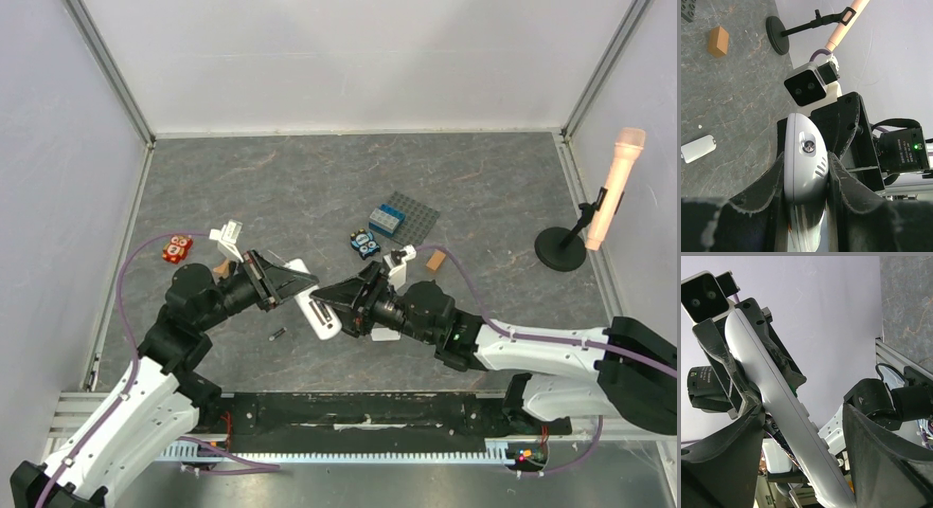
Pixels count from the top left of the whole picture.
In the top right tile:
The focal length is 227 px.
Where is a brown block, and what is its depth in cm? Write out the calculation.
Pixel: (718, 41)
Opposite edges: (716, 57), (720, 25)
Apparent span = √((720 - 716)² + (57 - 25)²) = 32 px
True span ≈ 5.9 cm
Depth = focal length × true span / apparent span = 227 × 5.9 / 32 = 41.9 cm
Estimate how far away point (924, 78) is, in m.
0.717
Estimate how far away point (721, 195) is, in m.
0.387
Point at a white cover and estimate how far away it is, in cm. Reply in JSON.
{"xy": [697, 148], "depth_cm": 35.4}
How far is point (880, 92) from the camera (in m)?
0.768
